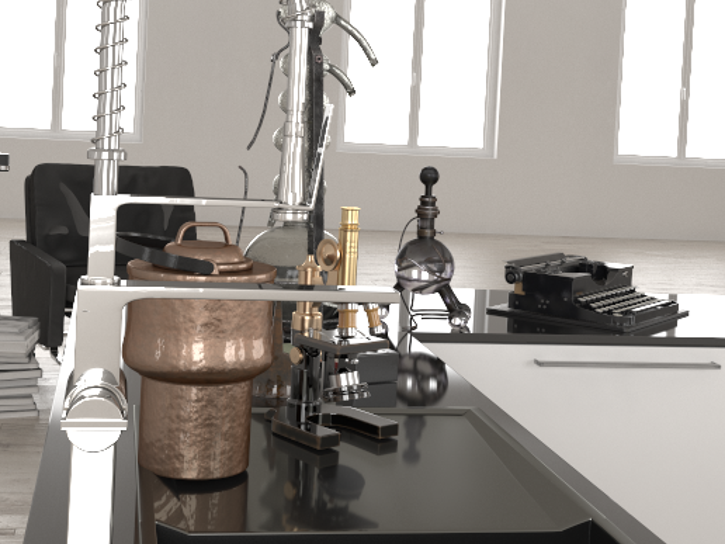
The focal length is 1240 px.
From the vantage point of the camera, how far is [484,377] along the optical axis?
2420mm

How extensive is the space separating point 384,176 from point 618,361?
1094 centimetres

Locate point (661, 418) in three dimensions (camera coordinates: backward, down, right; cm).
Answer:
(-250, 28, 59)

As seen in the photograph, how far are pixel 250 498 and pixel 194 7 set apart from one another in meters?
11.8

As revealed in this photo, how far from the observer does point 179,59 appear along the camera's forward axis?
12.7 m

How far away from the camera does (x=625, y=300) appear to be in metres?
2.81

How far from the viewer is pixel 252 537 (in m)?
1.27

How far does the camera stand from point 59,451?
147cm

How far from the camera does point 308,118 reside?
2275mm

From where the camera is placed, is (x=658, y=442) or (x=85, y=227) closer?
(x=658, y=442)

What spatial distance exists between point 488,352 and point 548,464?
0.88m

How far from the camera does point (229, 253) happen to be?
1.39 meters

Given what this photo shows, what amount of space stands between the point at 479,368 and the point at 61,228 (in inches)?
151

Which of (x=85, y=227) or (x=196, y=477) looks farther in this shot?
(x=85, y=227)

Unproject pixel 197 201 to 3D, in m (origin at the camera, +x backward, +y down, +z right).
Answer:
(-1.03, -0.06, -0.14)

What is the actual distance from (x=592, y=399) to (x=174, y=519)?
1351 millimetres

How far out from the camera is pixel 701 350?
8.20 feet

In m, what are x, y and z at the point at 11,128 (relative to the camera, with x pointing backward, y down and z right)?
(-12.66, -1.48, -3.62)

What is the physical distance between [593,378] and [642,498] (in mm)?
263

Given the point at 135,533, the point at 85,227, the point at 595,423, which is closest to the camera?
the point at 135,533

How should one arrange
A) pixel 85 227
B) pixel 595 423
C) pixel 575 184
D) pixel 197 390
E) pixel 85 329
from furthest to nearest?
1. pixel 575 184
2. pixel 85 227
3. pixel 595 423
4. pixel 197 390
5. pixel 85 329

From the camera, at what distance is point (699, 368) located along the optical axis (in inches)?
98.6

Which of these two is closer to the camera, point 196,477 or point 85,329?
point 85,329
